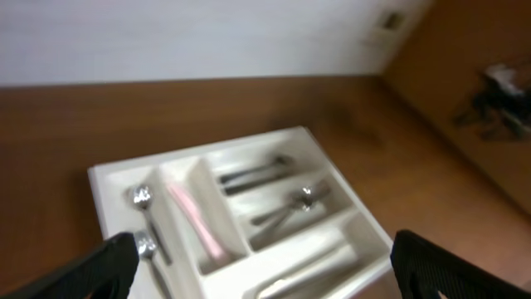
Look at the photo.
Determine how far the end effector tips are from the spoon at x=146, y=245. [millimeters] Don't use digits.

Three hundred fifty-six millimetres

